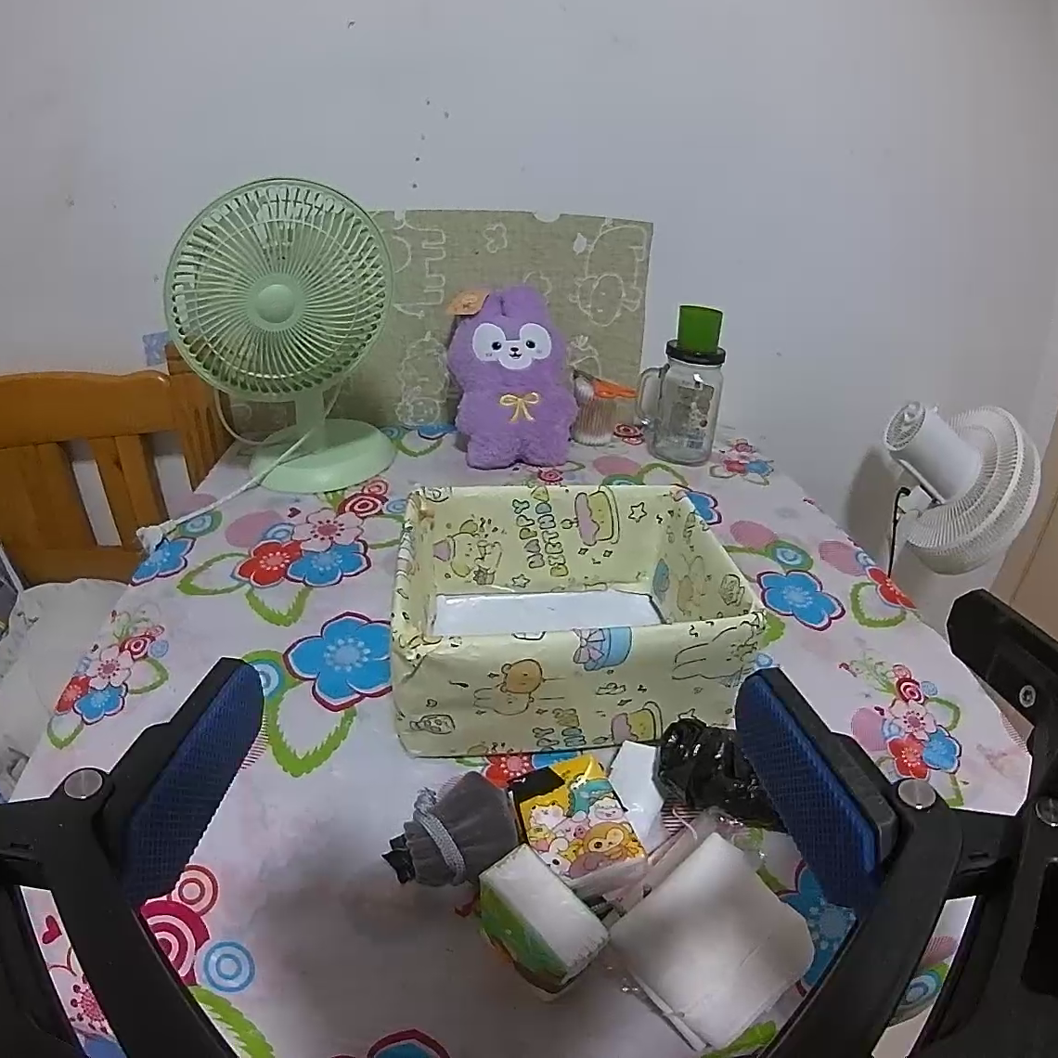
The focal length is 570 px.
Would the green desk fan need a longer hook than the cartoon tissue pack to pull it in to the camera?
Yes.

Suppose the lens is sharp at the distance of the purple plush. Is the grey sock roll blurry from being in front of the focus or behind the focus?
In front of the focus.

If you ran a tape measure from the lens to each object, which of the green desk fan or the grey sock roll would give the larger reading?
The green desk fan.

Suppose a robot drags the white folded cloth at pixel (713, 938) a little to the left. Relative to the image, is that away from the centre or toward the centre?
Toward the centre.

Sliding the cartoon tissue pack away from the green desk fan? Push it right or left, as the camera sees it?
Right.

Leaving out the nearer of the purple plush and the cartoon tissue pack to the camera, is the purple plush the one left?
Yes.

